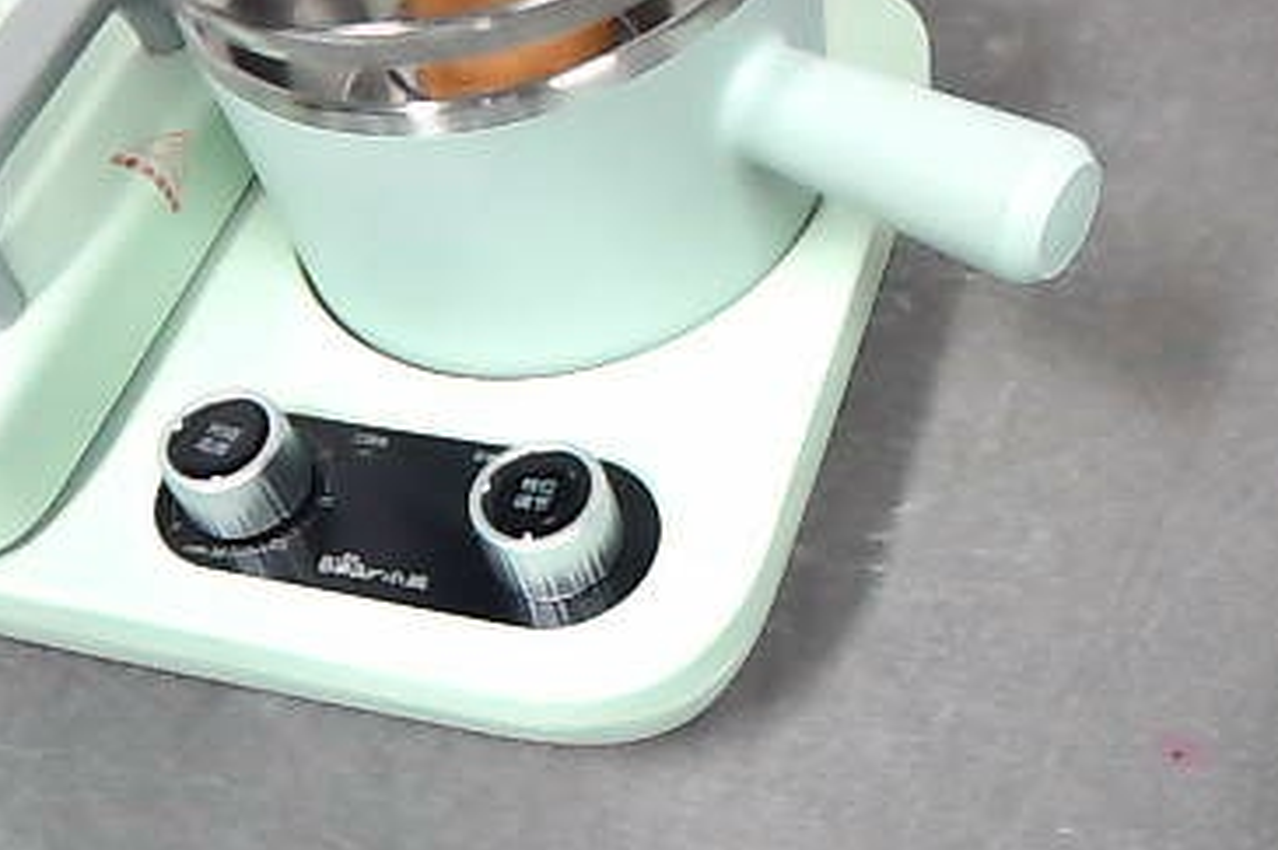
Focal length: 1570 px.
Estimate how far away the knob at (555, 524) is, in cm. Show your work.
Physical span ≈ 3.5 cm
Opposite edges: (470, 524), (621, 524)
Span in pixels = 621 − 470 = 151 px
Depth = focal length × physical span / span in pixels = 1570 × 3.5 / 151 = 36.4 cm
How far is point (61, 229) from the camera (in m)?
0.411
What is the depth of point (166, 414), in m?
0.423
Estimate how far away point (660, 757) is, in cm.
40.5
